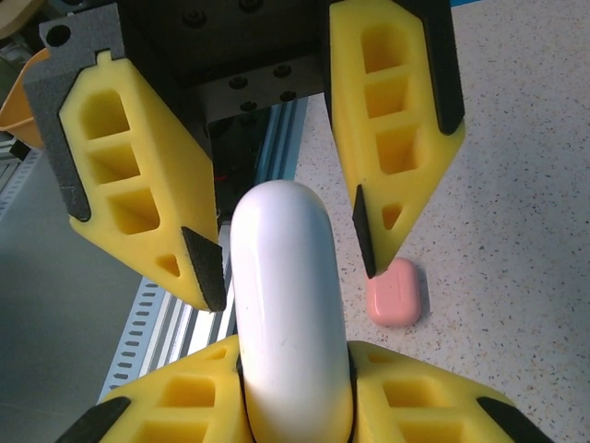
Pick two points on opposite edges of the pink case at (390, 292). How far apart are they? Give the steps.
Actual span ≈ 4.1 cm
Opposite edges: (368, 292), (418, 292)
Apparent span = 418 - 368 = 50 px
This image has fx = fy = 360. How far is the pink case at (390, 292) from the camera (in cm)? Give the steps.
Distance = focal length × actual span / apparent span = 360 × 4.1 / 50 = 29.5 cm
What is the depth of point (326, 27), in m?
0.088
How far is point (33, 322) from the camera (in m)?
0.441
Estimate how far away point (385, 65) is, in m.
0.091
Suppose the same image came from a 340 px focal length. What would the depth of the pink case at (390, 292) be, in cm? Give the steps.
Distance = focal length × actual span / apparent span = 340 × 4.1 / 50 = 27.9 cm
